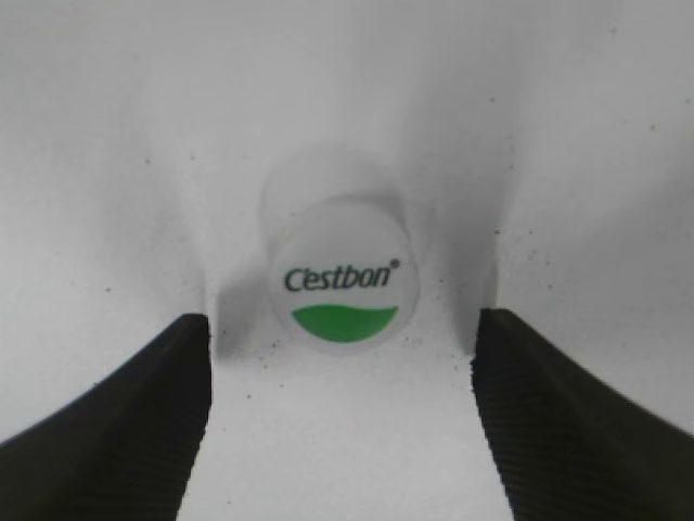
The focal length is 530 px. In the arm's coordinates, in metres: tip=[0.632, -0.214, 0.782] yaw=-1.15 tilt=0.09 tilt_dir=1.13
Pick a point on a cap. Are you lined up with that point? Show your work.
Cap: at (338, 281)
Spot straight below the gripper: (344, 352)
Error right in the image ≈ 0.000 m
Error up in the image ≈ 0.025 m
Image right, in the arm's axes = (cos(yaw), sin(yaw)) = (cos(-1.15), sin(-1.15)) = (0.408, -0.913)
Image up, in the arm's axes = (-sin(yaw), cos(yaw)) = (0.913, 0.408)
Move = error right × image right + error up × image up = 0.000 × (0.408, -0.913) + 0.025 × (0.913, 0.408) = (0.023, 0.010) m
Target = tip + move = (0.632, -0.214) + (0.023, 0.010) = (0.655, -0.204) m
Length of the move = √(0.023² + 0.010²) = 0.025 m
Lined up (within 0.02 m)? 0.025 ≥ 0.02, so no
